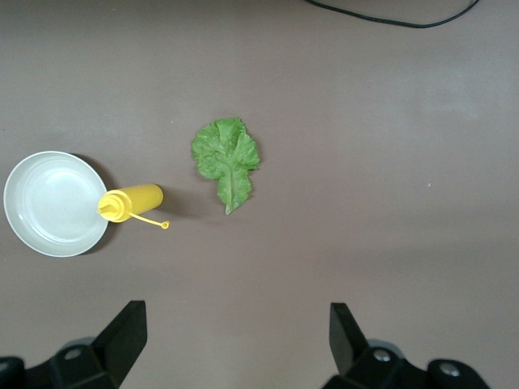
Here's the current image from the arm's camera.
Is the lettuce leaf small enough across to fit a 43mm opening?
no
For the yellow squeeze bottle and the lettuce leaf, which is farther from the camera?
the lettuce leaf
